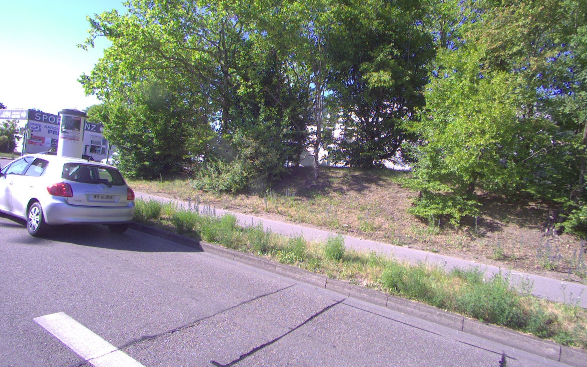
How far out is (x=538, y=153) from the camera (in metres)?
9.02

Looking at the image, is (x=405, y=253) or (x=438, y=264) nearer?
(x=438, y=264)

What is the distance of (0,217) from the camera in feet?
23.7

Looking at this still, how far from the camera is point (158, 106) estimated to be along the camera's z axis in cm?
1668

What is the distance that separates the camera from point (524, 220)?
9.51 meters

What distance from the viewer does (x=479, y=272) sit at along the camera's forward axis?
570cm

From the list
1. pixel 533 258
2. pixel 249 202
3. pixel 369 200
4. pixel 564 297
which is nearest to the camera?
pixel 564 297

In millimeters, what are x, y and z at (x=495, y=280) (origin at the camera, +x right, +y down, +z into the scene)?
(3395, 1571, 5331)

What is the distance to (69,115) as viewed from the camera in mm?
20853

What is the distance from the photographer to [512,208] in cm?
1020

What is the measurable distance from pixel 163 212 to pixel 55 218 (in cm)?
384

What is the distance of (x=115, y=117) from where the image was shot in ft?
55.4

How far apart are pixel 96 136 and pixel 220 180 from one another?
49654mm

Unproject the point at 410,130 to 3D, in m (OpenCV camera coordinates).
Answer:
(4.19, -1.82, 11.47)

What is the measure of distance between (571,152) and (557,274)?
11.5 feet

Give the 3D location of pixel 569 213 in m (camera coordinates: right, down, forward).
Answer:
(8.27, 0.86, 9.55)

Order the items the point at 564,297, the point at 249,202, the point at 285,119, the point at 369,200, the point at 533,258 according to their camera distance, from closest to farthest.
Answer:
the point at 564,297
the point at 533,258
the point at 369,200
the point at 249,202
the point at 285,119

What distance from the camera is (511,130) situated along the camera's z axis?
8.86 meters

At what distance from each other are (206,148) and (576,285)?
13.6m

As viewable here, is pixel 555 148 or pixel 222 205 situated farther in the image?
pixel 222 205

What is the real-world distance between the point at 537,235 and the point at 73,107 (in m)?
26.0

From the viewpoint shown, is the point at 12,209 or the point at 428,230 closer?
the point at 12,209

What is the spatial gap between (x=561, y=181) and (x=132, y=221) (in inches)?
431
